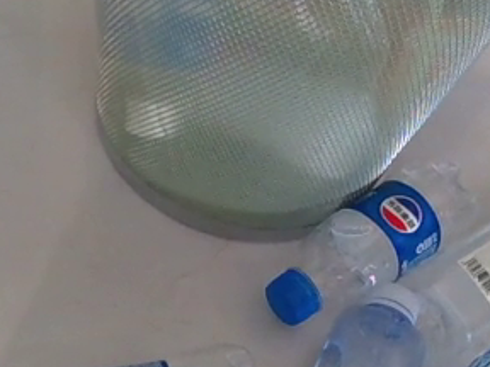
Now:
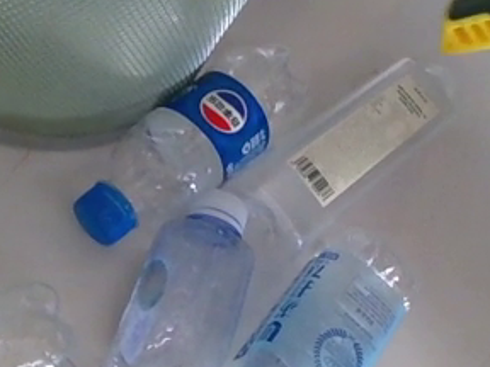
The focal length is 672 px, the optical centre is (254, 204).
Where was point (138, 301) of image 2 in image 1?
out of view
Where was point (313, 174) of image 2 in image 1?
[483, 275]
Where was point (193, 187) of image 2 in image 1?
[372, 279]
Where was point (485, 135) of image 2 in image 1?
out of view
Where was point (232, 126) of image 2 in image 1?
[408, 227]
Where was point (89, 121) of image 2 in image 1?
[283, 217]
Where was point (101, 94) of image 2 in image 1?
[298, 192]
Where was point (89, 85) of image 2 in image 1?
[290, 184]
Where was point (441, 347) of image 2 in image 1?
out of view
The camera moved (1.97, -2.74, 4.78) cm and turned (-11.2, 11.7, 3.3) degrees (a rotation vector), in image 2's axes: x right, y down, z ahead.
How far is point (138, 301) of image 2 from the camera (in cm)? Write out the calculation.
Match in image 1: out of view, so can't triangulate
Depth ≈ 34.3 cm
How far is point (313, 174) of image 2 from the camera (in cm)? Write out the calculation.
Match in image 1: (483, 275)
Lens distortion: small
Without the rotation = (483, 275) rotated by (11.2, -11.7, -3.3) degrees = (337, 134)
Shift in y = 134 - 174 = -40 px
Pixels from centre = 134 - 204 = -70 px
Depth = (focal length * move down - pixels from centre * move ahead) / shift = (672 * (-2.74) - (-70) * 4.78) / (-40) = (-1841.28 - (-334.6)) / (-40) = -1506.68 / (-40) = 37.7 cm
